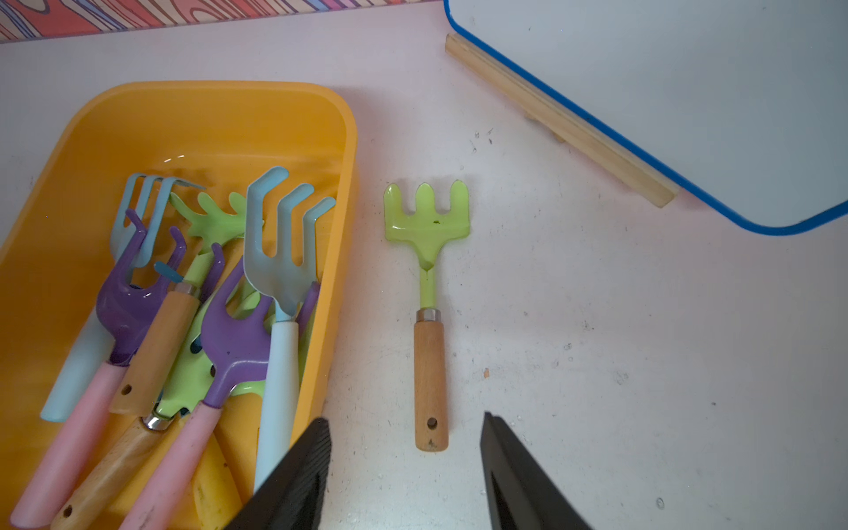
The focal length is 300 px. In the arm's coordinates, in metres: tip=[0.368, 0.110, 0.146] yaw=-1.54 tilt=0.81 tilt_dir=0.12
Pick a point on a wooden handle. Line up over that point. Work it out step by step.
Wooden handle: pixel (431, 387)
Going straight down, the gripper lands at: (426, 405)
Offset right in the image ≈ 0.003 m
Offset up in the image ≈ 0.010 m
Image right, in the arm's axes = (cos(yaw), sin(yaw)) = (cos(-1.54), sin(-1.54)) = (0.031, -1.000)
Image up, in the arm's axes = (-sin(yaw), cos(yaw)) = (1.000, 0.031)
Move = offset right × image right + offset up × image up = 0.003 × (0.031, -1.000) + 0.010 × (1.000, 0.031) = (0.010, -0.003) m
New position = tip + move = (0.368, 0.110) + (0.010, -0.003) = (0.378, 0.107) m
Distance to move = √(0.010² + (-0.003)²) = 0.010 m
Lined up to begin with (within 0.02 m)? 0.010 < 0.02, so yes
